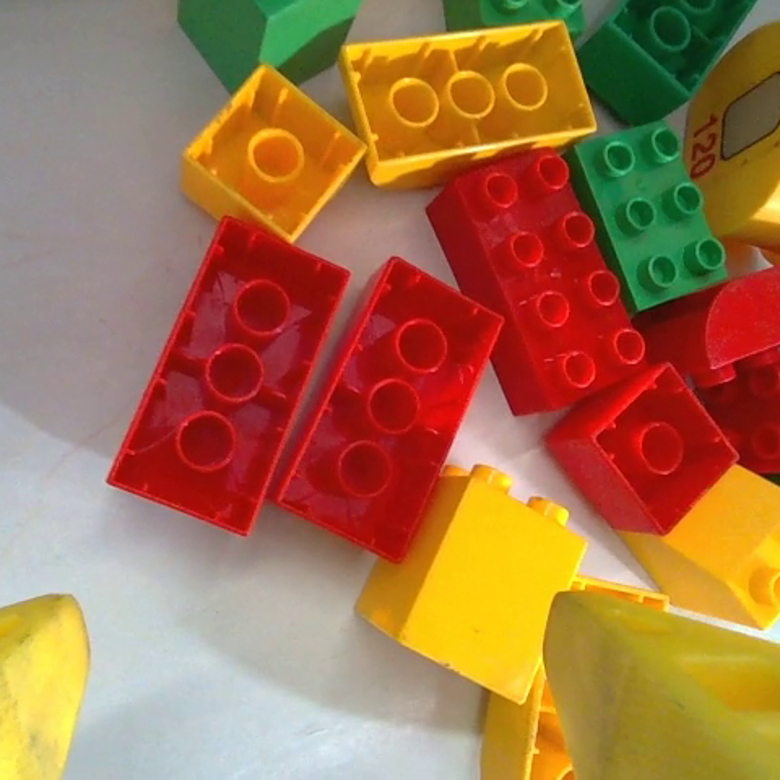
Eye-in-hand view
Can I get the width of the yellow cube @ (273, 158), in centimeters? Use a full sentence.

The yellow cube @ (273, 158) is roughly 3.1 centimeters across.

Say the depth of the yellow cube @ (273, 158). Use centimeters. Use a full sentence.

The camera is separated from the yellow cube @ (273, 158) by 15.1 centimeters.

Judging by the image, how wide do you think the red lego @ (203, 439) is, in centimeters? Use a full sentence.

Width-wise, the red lego @ (203, 439) comes in at 3.1 centimeters.

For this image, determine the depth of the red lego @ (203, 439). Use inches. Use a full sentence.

The range from the camera to the red lego @ (203, 439) is 5.4 inches.

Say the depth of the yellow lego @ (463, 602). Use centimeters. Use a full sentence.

Relative to the camera, the yellow lego @ (463, 602) sits at a depth of 13.4 centimeters.

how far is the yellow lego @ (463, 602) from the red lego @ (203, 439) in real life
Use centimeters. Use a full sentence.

A straight line from the red lego @ (203, 439) to the yellow lego @ (463, 602) would be 6.5 centimeters long.

